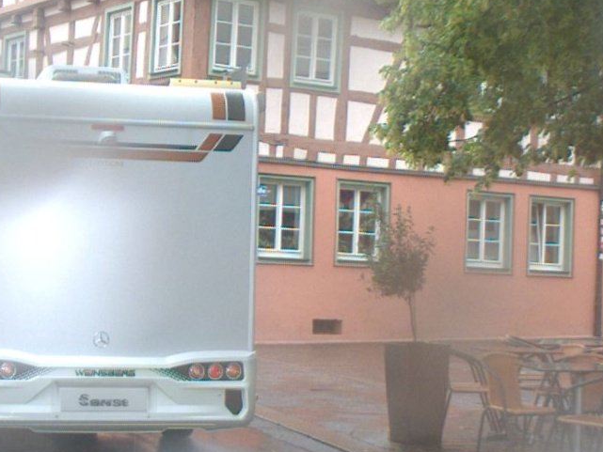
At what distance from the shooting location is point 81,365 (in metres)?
10.1

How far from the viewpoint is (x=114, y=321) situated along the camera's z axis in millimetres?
10177

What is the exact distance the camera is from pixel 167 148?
10.3 m

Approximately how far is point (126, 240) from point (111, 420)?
1.16m

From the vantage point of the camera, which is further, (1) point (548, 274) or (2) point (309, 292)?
(1) point (548, 274)

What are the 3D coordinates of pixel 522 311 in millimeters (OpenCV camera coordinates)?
(3789, 1400, 26501)

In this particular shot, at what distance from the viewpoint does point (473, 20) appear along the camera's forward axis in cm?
1227

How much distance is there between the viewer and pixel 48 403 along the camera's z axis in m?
10.00

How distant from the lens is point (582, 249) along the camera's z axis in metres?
27.3

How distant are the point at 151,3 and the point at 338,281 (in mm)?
5124

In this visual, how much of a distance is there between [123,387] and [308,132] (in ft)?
46.2

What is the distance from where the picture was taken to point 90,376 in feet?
33.0

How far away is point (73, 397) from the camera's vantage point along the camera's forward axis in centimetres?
1005

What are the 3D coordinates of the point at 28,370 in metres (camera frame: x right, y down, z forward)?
(-1.81, 0.91, 9.95)

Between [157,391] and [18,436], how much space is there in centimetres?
97

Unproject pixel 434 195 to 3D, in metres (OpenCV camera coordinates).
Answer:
(2.17, -0.48, 25.32)

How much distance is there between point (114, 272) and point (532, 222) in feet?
56.7

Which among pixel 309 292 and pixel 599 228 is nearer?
pixel 309 292

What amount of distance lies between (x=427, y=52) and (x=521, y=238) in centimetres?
1503

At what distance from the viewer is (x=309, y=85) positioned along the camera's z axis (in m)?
24.0
